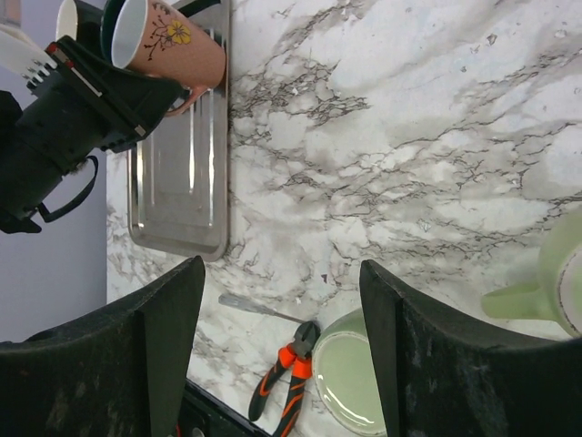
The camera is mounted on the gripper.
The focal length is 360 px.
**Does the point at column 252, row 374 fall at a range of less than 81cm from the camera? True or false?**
True

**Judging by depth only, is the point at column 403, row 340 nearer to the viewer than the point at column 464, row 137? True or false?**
True

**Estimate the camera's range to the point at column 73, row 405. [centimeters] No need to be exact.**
Approx. 6cm

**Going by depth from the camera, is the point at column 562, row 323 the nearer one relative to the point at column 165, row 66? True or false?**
True

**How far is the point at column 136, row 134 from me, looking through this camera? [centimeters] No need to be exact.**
Approx. 32cm

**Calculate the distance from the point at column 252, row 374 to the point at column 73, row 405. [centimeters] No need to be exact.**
Approx. 41cm

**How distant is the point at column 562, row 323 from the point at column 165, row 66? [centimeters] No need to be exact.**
Approx. 38cm

